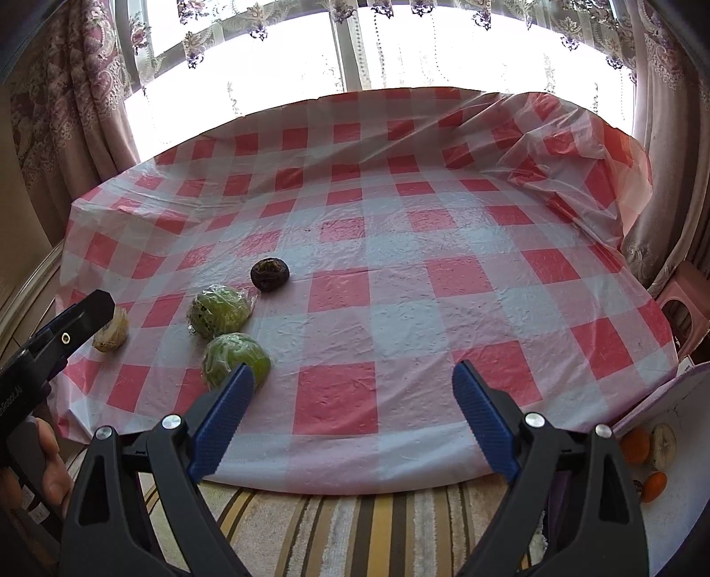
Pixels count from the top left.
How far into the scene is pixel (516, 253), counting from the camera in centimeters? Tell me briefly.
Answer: The depth of pixel (516, 253) is 26.2cm.
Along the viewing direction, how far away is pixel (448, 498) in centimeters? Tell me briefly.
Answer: The z-distance from the camera to pixel (448, 498) is 12.1cm.
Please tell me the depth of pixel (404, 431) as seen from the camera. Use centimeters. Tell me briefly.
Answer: In camera coordinates, pixel (404, 431) has a depth of 15.4cm.
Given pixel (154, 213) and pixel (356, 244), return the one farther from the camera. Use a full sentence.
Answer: In this photo, of pixel (154, 213) and pixel (356, 244), the more distant one is pixel (154, 213).
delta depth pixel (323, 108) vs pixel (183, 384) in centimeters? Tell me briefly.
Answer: Along the depth axis, pixel (323, 108) lies beyond pixel (183, 384) by 30.2cm.
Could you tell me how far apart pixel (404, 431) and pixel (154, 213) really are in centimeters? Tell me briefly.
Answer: Straight-line distance, pixel (404, 431) to pixel (154, 213): 54.4cm.
